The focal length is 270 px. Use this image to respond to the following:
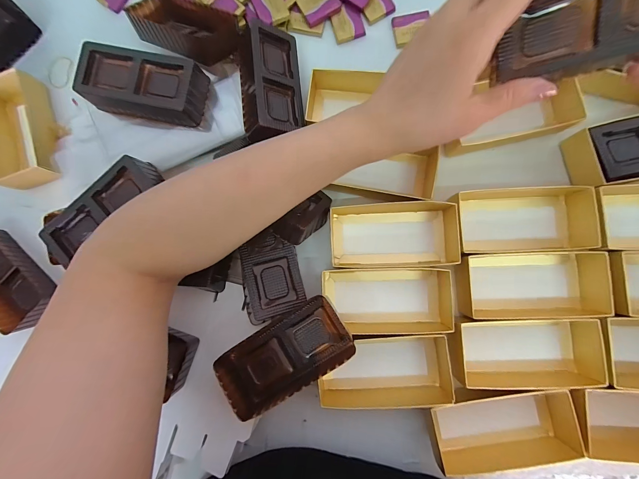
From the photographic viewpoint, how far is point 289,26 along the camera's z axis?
29.9 centimetres

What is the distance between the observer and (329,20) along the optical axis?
29.5cm

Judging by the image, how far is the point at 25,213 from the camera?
309mm

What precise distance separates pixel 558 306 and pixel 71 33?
0.624 m

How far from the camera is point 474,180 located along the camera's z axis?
0.342 metres

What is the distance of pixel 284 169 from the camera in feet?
0.617

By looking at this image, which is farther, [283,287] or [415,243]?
[415,243]

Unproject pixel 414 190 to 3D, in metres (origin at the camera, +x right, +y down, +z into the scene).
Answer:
(0.101, -0.051, 0.286)

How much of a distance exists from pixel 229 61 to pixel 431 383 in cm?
39.2

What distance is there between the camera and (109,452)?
0.134m

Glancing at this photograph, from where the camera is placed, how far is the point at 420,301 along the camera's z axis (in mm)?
269

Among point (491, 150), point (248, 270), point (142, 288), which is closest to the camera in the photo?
point (142, 288)

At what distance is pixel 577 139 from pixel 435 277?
182mm

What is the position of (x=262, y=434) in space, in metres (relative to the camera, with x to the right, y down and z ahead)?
(-0.056, 0.192, 0.266)

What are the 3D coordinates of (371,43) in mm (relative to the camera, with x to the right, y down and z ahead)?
(57, -213, 293)

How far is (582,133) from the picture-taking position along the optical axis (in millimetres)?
246

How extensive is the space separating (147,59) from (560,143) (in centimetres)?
40.7

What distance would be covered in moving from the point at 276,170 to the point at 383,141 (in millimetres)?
77

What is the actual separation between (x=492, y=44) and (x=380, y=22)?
18.4 cm

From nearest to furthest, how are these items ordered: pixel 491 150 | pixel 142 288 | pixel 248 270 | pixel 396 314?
pixel 142 288, pixel 248 270, pixel 396 314, pixel 491 150

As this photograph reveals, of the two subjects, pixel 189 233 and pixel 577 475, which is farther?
pixel 577 475

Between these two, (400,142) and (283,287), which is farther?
(283,287)

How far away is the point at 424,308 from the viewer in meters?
0.267
